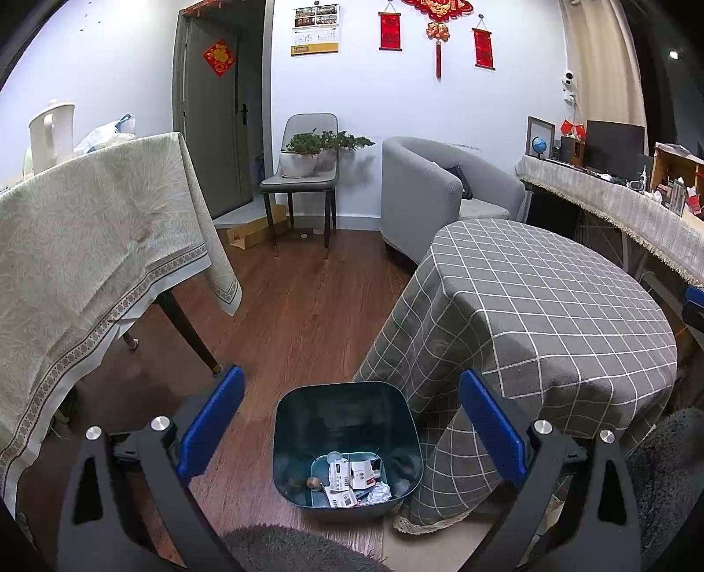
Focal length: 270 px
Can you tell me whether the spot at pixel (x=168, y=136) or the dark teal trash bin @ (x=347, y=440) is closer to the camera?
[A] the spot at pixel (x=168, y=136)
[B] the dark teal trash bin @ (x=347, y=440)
A

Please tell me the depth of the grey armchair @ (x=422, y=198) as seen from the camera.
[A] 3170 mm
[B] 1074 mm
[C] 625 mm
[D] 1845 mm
B

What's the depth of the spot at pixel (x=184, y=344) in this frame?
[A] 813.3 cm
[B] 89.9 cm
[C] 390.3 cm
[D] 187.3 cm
B

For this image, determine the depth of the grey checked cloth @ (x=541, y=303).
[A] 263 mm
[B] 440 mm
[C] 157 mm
A

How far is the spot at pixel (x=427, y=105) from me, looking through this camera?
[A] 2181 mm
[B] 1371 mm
B

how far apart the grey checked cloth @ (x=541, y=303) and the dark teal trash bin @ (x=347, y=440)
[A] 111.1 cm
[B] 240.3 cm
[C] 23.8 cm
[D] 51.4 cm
D

